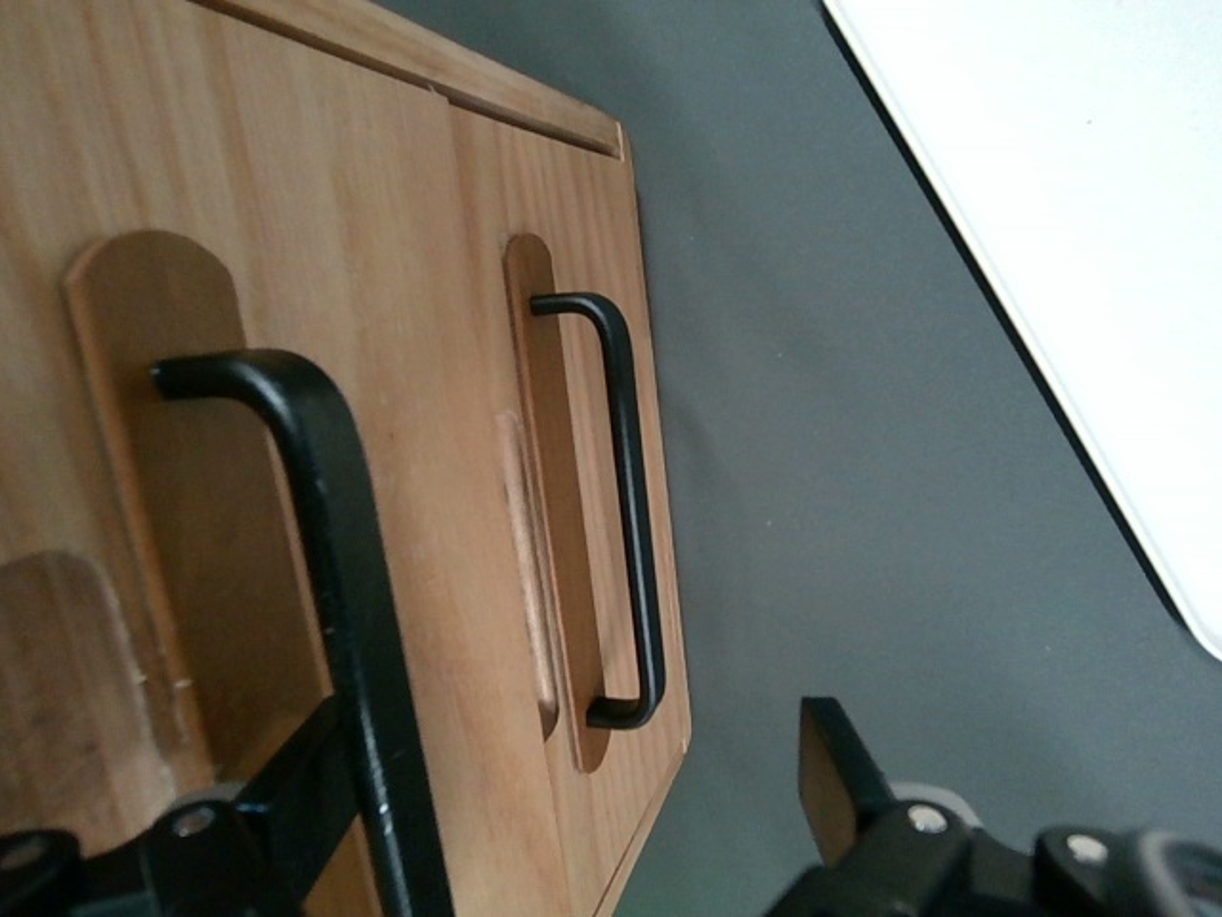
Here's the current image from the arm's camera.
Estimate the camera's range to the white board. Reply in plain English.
The distance from the camera to the white board is 29.7 centimeters.
